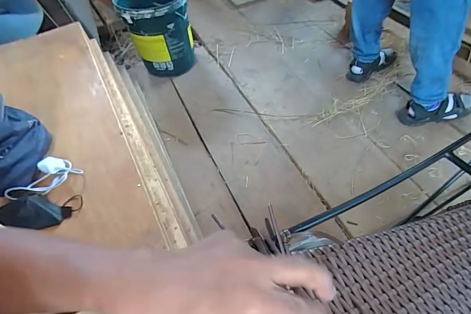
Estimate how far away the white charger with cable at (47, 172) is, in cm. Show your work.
Opposite edges: (5, 198), (71, 161)
Actual size ≈ 17.3 cm
Size in pixels = √((71 - 5)² + (198 - 161)²) = 76 px
Focal length ≈ 300 px
Distance = focal length · actual size / size in pixels = 300 · 17.3 / 76 = 68.3 cm
